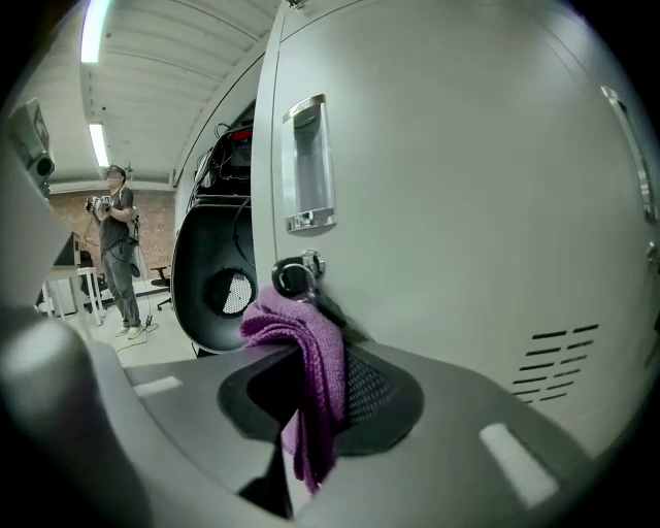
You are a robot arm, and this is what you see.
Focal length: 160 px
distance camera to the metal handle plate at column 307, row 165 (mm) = 104
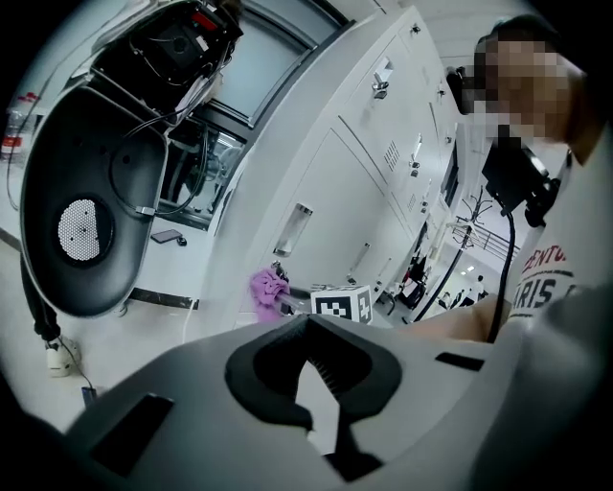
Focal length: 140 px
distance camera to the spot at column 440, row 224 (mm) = 1297
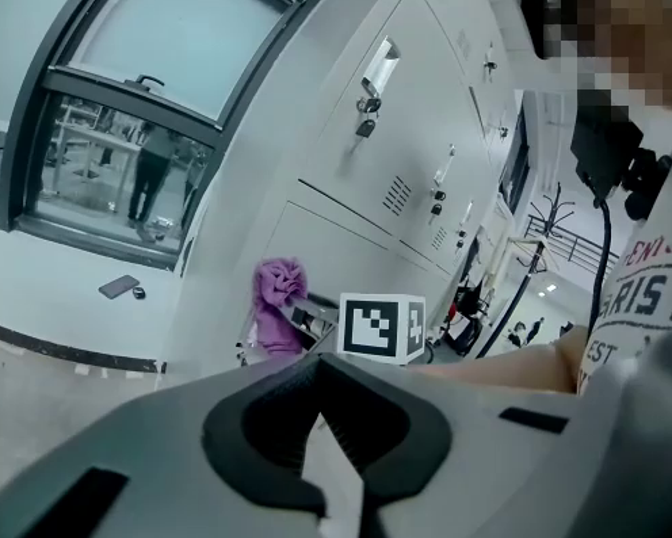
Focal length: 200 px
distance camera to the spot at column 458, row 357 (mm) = 2113
